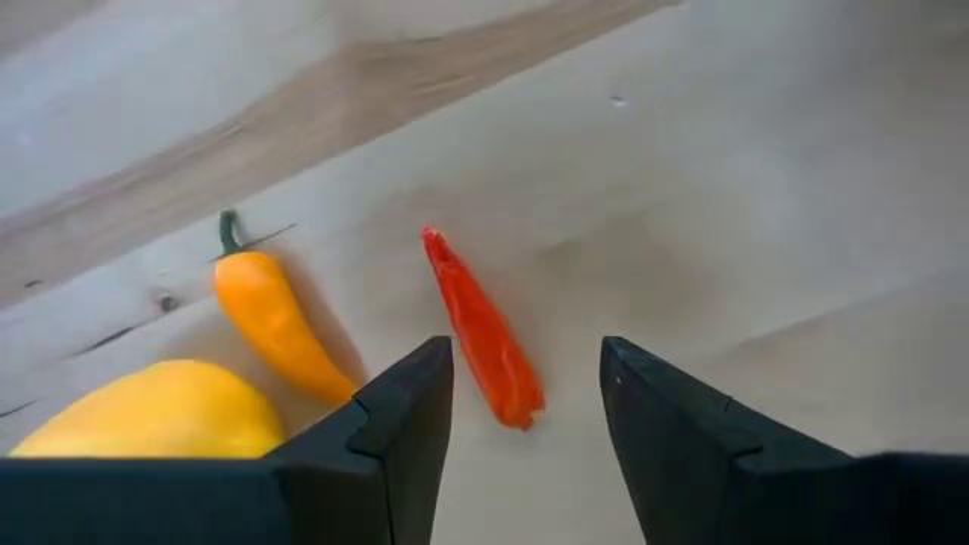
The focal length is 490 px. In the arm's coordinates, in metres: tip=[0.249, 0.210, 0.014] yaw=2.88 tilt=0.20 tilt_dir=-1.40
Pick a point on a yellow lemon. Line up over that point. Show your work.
Yellow lemon: pixel (176, 411)
Where the gripper would land: (532, 328)
Gap right in the picture ≈ -0.083 m
Gap up in the picture ≈ -0.012 m
Picture right, in the arm's axes = (cos(yaw), sin(yaw)) = (cos(2.88), sin(2.88)) = (-0.966, 0.259)
Picture up, in the arm's axes = (-sin(yaw), cos(yaw)) = (-0.259, -0.966)
Move = gap right · picture right + gap up · picture up = -0.083 · (-0.966, 0.259) + (-0.012) · (-0.259, -0.966) = (0.083, -0.010) m
Goal = tip + move = (0.249, 0.210) + (0.083, -0.010) = (0.332, 0.200) m
Distance to move = √(0.083² + (-0.010)²) = 0.084 m
Lined up already (within 0.02 m)? 0.084 ≥ 0.02, so no
